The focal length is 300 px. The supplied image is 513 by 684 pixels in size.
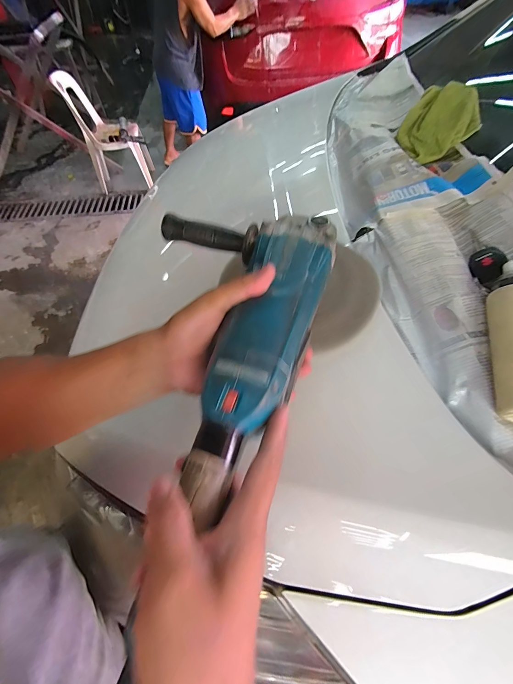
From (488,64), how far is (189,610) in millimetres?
1669

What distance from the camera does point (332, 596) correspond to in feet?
1.043

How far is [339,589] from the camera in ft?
1.040

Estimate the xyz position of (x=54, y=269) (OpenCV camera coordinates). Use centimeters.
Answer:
(-145.0, -51.8, 218.6)

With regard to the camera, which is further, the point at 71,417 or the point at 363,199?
the point at 363,199

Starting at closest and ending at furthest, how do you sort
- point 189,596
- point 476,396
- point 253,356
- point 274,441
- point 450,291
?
point 189,596 → point 274,441 → point 253,356 → point 476,396 → point 450,291

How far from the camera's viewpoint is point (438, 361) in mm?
377

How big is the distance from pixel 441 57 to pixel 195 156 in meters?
1.009

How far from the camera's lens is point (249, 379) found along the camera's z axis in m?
0.230

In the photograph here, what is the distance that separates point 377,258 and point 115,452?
0.540 meters

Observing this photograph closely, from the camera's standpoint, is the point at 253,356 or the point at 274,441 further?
the point at 253,356

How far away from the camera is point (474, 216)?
18.04 inches

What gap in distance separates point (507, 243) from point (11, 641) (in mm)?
680

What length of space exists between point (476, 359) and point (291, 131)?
1.083 metres

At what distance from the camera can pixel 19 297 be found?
203.6 cm

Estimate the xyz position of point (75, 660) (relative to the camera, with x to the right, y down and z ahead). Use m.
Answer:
(-0.169, 0.297, 0.284)

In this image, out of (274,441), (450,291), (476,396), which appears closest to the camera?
(274,441)

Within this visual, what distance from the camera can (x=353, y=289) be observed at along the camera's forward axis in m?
0.411

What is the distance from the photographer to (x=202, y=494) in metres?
0.196

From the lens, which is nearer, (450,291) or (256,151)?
(450,291)

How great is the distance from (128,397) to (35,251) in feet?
8.844

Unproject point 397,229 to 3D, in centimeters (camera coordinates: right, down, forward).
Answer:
(21.5, -17.2, 46.7)

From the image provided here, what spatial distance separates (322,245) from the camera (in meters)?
0.316
